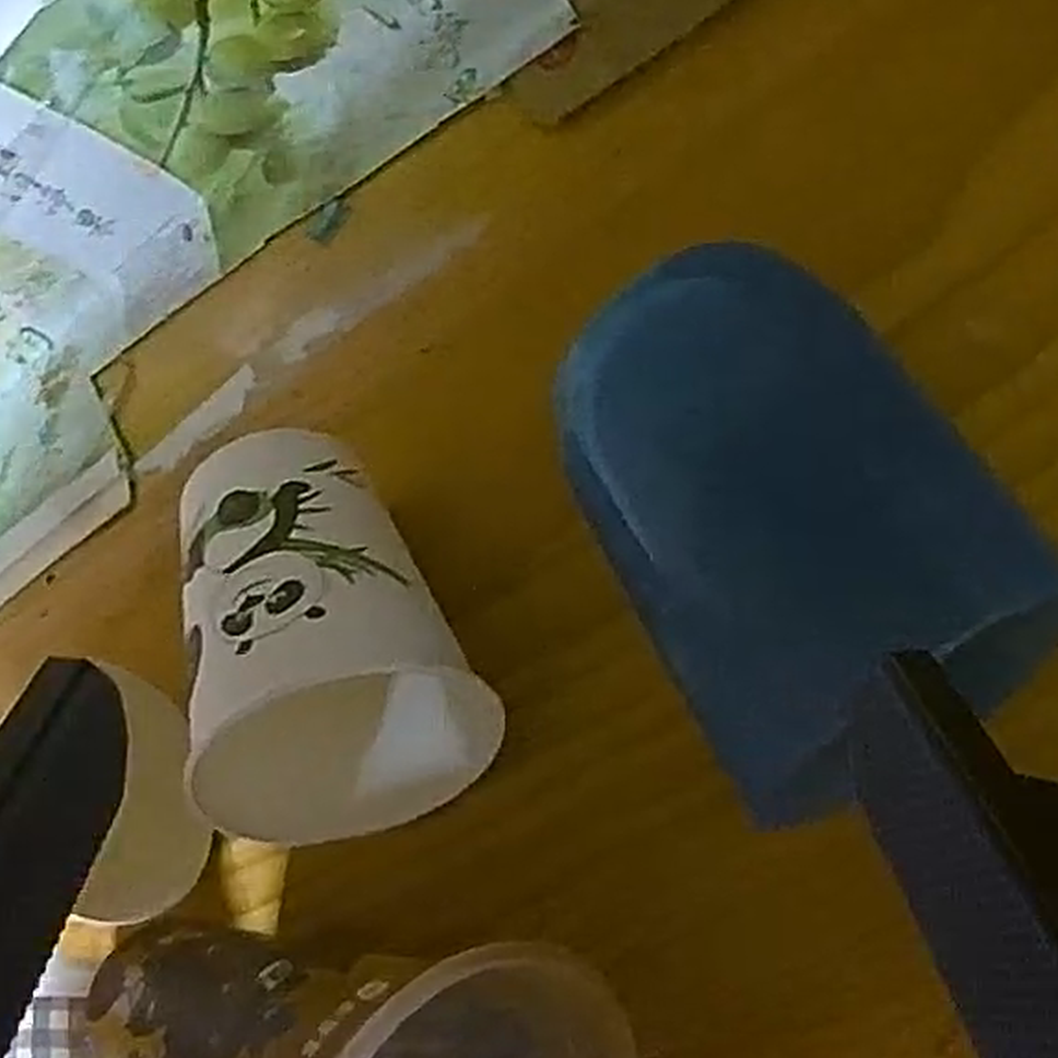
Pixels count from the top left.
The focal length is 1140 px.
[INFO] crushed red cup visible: No.
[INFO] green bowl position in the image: No green bowl visible.
